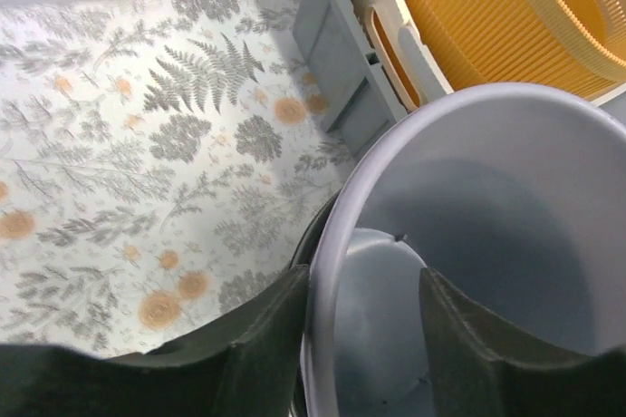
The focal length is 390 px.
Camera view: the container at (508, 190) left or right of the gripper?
right
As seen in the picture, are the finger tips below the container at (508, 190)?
yes
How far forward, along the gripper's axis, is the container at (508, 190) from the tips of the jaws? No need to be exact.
roughly 84 millimetres
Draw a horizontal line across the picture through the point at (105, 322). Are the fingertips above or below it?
above
